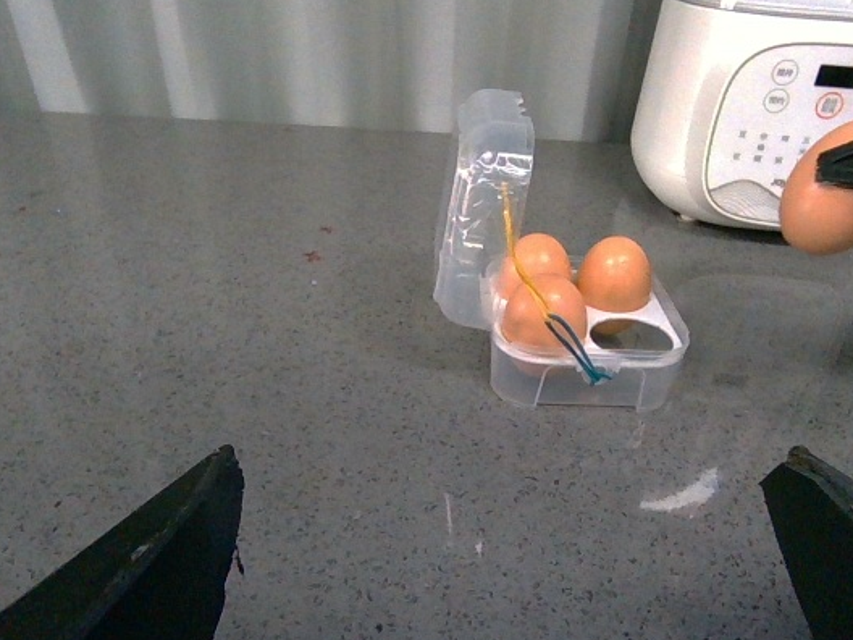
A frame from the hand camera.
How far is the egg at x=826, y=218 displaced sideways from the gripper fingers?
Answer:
Maybe 13.4 cm right.
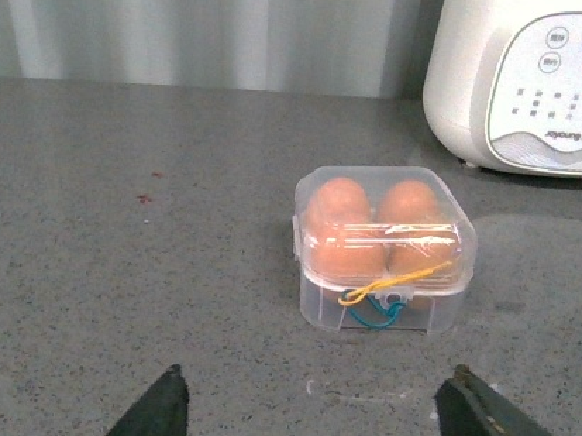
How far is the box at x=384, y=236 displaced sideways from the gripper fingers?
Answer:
Maybe 5.9 cm right.
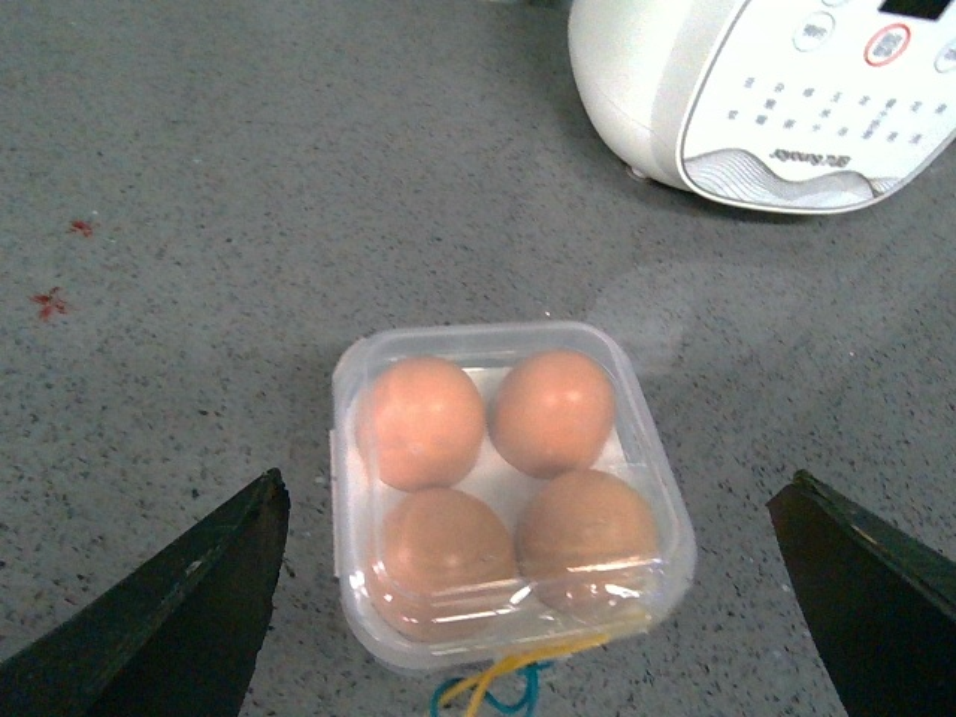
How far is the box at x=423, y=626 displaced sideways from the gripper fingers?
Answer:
Maybe 2.3 cm left.
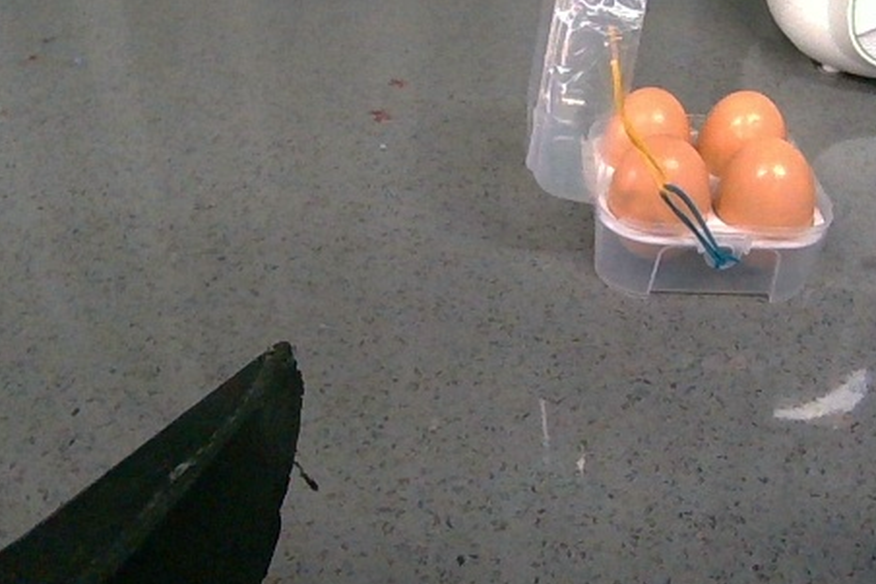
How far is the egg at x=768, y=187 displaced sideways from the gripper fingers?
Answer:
Maybe 8.4 cm right.
